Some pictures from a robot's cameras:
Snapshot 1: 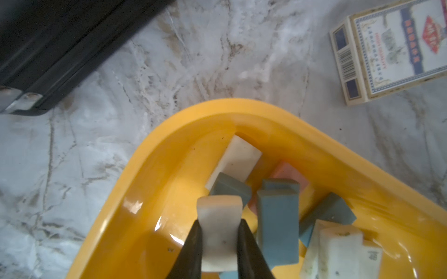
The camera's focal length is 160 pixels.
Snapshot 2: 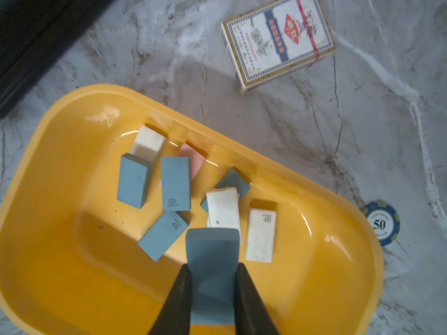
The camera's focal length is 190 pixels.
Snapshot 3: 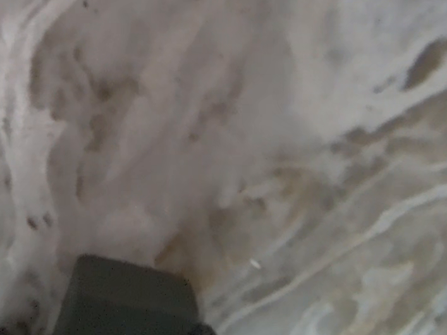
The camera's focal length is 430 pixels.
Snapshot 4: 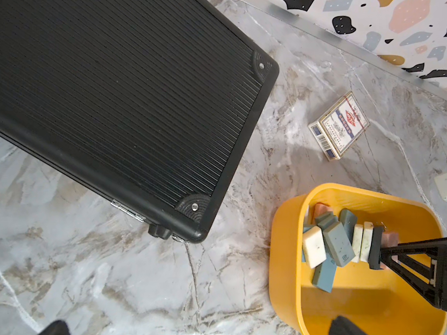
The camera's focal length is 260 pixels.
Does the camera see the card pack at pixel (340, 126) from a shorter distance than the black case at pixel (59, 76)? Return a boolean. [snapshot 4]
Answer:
false
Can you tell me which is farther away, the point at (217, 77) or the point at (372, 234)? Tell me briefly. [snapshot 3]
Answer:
The point at (372, 234) is further.
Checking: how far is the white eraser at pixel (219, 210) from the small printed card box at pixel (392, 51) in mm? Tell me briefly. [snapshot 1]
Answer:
Best guess: 157 mm.
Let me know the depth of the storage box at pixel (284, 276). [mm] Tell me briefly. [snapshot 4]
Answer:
271 mm or so.
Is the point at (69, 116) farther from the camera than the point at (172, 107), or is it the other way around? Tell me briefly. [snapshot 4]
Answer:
The point at (172, 107), by depth.
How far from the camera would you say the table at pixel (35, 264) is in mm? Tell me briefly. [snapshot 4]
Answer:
211 mm, roughly.
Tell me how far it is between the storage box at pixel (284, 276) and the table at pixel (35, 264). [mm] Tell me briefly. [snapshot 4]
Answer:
Best guess: 237 mm.
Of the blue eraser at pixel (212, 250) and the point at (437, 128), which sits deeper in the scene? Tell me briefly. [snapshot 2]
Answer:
It's the point at (437, 128).
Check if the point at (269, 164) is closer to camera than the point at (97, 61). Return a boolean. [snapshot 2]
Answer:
true
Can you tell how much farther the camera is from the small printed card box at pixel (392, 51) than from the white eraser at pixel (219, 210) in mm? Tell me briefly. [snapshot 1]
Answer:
28 mm more distance.
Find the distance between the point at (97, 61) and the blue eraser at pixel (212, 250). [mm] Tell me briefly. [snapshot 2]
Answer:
Just about 202 mm.
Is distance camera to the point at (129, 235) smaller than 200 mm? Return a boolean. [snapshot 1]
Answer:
true
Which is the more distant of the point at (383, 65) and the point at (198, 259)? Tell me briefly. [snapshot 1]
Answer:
the point at (383, 65)
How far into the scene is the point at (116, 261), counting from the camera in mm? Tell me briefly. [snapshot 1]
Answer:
Roughly 94 mm from the viewpoint.
